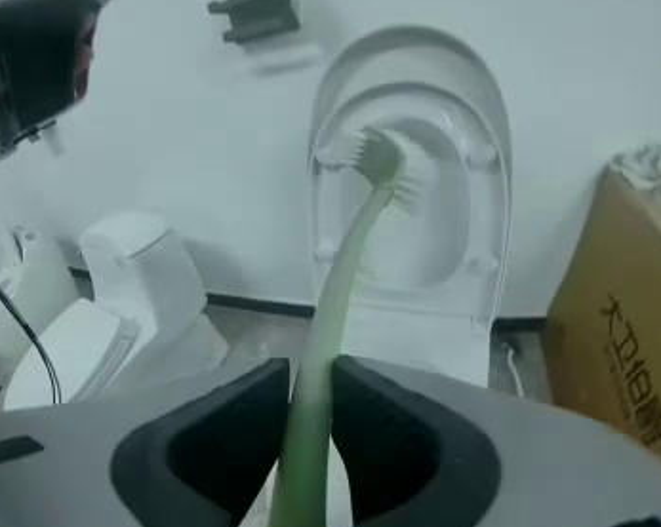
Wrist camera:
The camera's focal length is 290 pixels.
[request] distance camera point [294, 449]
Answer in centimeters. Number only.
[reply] 10.0
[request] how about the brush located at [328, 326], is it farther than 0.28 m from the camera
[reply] No
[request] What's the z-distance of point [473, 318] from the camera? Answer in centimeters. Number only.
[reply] 57.7
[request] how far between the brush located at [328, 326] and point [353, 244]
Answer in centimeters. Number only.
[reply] 5.0
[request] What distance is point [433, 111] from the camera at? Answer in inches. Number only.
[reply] 15.9
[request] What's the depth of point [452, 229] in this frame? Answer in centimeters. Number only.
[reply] 52.9
